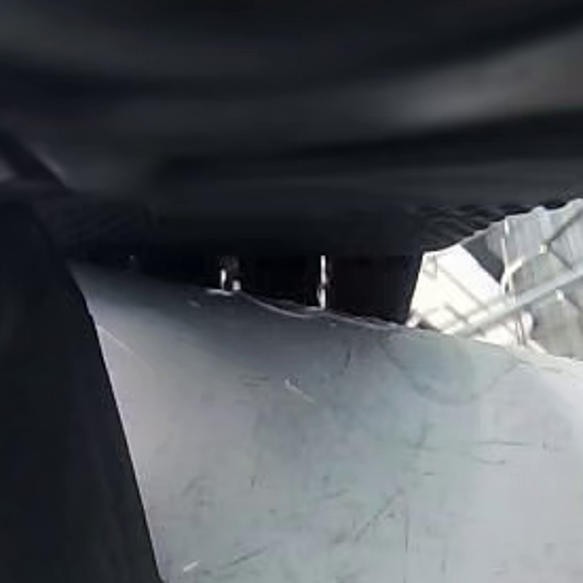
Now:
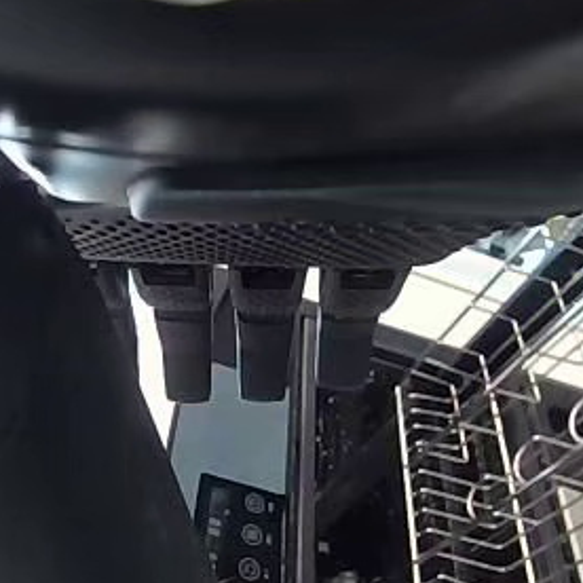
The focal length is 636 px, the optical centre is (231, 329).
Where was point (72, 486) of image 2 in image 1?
on the gripper
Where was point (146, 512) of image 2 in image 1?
on the gripper
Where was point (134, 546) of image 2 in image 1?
on the gripper
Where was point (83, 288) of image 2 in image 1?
on the gripper
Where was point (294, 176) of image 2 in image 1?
on the gripper
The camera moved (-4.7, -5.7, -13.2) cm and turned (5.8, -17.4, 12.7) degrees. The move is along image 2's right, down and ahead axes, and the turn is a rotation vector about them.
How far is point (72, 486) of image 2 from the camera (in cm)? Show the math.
In image 1: it moves with the camera, so can't triangulate
Depth ~ 5.9 cm
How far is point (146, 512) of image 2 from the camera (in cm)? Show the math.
In image 1: it moves with the camera, so can't triangulate
Depth ~ 6.8 cm
